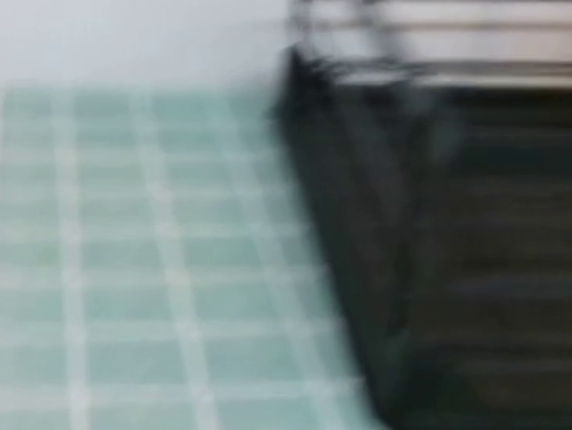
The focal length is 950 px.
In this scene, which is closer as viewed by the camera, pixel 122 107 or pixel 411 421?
pixel 411 421

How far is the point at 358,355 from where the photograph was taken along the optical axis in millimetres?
415

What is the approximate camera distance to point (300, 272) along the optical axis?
470mm

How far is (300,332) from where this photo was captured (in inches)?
16.87

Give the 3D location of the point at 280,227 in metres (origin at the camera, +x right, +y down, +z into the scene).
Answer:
(-0.003, 0.007, 0.504)

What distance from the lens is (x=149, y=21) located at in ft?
2.010

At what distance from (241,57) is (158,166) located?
128 millimetres

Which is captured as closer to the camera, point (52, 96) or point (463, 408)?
point (463, 408)

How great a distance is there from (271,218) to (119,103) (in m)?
0.155

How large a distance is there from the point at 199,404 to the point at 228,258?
109 millimetres

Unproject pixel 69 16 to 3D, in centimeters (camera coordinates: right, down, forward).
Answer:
(-13.6, -12.5, 60.2)

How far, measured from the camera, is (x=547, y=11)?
25.74 inches

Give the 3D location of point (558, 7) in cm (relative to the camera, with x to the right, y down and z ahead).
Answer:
(17.7, -13.5, 65.3)

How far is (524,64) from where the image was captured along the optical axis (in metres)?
0.667

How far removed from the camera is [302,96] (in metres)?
0.590

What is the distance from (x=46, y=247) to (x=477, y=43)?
340 mm

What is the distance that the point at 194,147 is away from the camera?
0.569 m

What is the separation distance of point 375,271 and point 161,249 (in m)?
0.112

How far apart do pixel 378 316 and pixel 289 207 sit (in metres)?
0.133

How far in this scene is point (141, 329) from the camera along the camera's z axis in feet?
1.361

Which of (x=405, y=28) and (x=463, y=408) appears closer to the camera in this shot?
(x=463, y=408)
